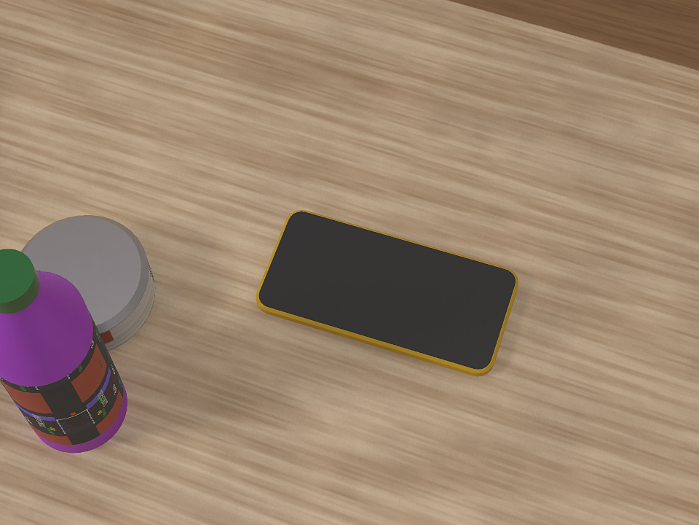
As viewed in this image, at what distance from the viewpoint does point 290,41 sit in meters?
0.977

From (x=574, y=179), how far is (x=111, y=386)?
33.1 centimetres

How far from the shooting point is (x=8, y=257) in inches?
27.60

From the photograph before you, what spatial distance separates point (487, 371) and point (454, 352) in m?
0.023

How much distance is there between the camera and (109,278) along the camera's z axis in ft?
2.819

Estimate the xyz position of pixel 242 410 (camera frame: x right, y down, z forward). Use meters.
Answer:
(-0.065, 0.091, 0.855)

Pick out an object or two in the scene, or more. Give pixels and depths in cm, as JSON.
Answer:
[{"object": "bottle", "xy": [56, 359], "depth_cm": 73.3}]

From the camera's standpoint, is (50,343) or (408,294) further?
(408,294)

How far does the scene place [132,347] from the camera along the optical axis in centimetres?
87.6

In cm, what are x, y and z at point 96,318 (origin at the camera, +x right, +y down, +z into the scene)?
(-15.3, 3.4, 84.7)

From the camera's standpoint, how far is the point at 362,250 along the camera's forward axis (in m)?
0.893

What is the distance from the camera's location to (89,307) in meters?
0.851

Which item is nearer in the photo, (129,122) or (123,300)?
(123,300)

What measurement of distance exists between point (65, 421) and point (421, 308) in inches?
9.02

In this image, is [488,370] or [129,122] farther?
[129,122]

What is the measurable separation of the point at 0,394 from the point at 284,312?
18.3 centimetres

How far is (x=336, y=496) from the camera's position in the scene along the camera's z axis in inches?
32.65

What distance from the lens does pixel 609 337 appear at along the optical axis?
87.0 centimetres
